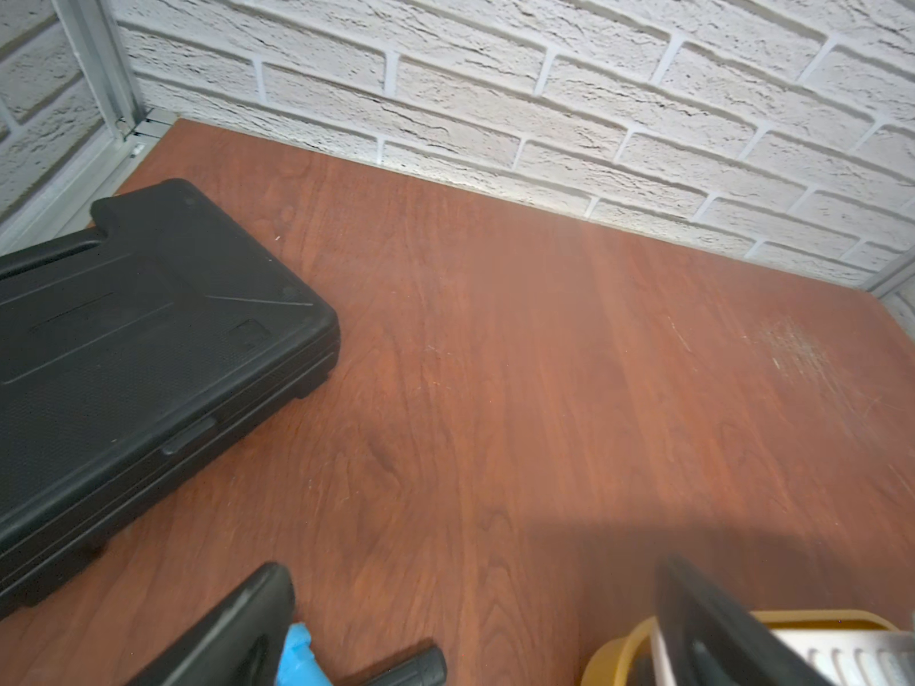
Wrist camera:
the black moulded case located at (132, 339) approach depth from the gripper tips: 0.15 m.
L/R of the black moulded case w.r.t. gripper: Left.
